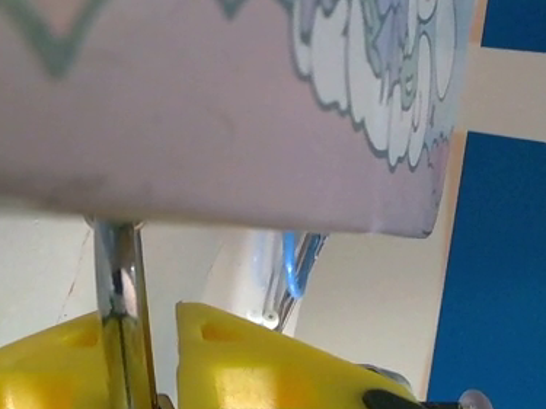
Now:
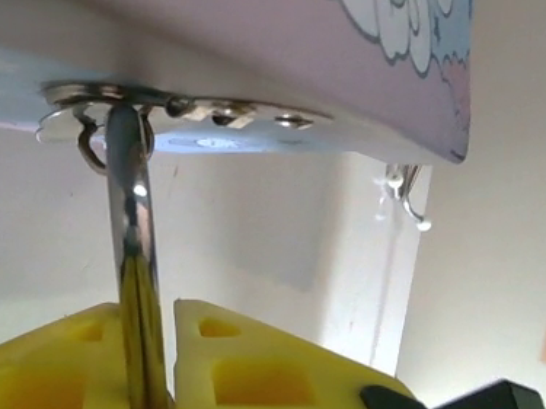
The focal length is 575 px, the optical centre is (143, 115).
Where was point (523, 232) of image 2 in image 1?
hidden
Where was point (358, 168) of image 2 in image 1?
[241, 304]
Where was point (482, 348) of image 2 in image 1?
out of view
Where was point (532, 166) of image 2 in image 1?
[385, 318]
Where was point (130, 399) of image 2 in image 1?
on the gripper
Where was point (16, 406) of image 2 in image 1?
on the gripper
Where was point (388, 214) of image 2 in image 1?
hidden
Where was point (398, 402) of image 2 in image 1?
on the gripper
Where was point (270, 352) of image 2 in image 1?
on the gripper
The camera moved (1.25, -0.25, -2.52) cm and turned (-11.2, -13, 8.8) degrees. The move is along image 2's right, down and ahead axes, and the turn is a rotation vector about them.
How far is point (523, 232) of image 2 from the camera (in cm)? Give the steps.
In image 1: hidden, so can't triangulate
Depth by eye ≈ 56.7 cm
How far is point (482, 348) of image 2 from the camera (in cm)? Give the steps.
In image 1: out of view, so can't triangulate
Depth by eye ≈ 57.2 cm
